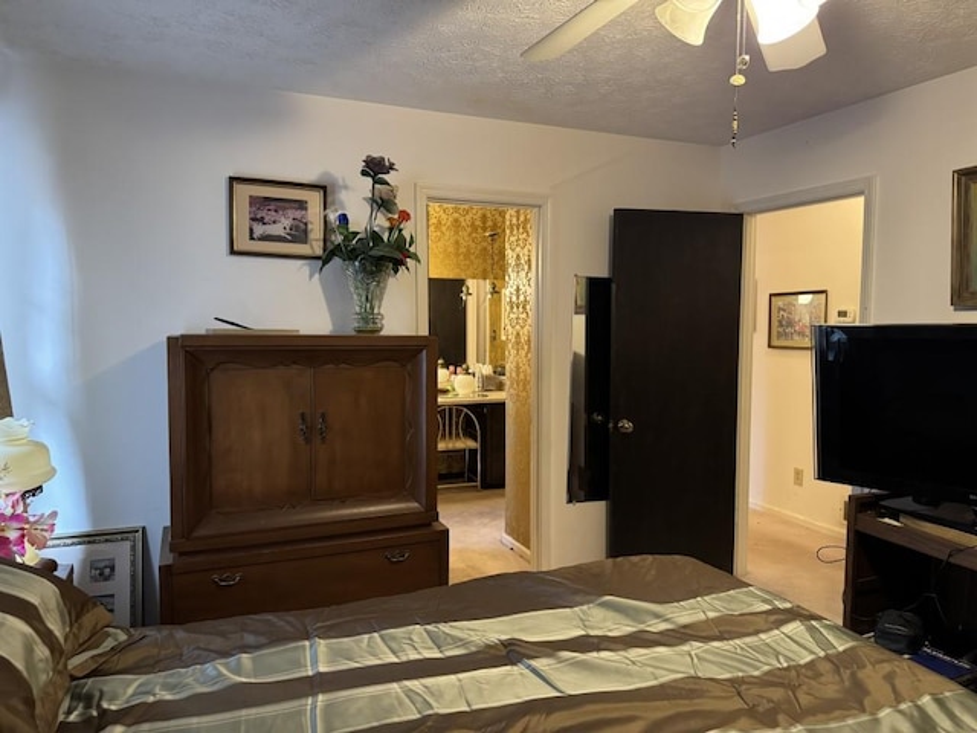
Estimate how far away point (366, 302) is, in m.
2.801
